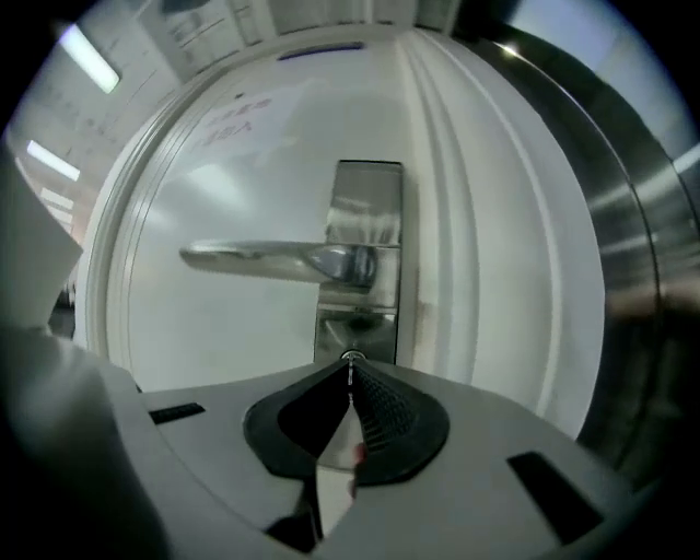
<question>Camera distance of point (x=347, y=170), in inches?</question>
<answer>6.1 in</answer>
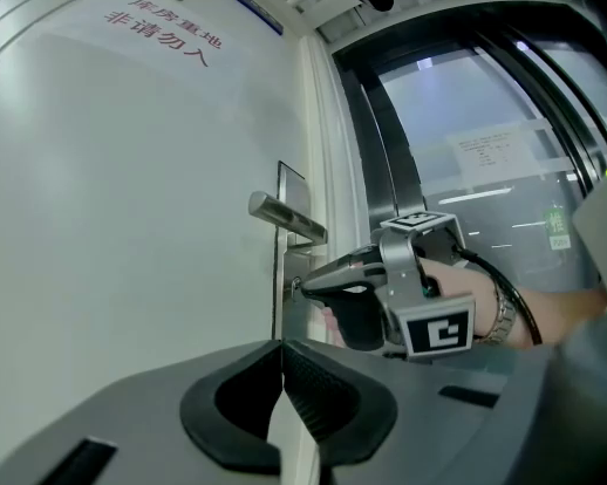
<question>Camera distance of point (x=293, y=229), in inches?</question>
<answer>7.3 in</answer>
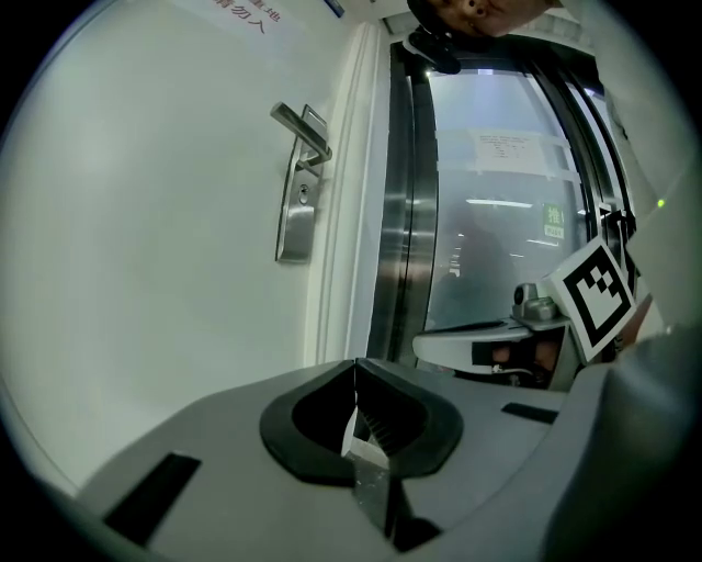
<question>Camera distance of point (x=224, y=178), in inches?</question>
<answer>6.6 in</answer>
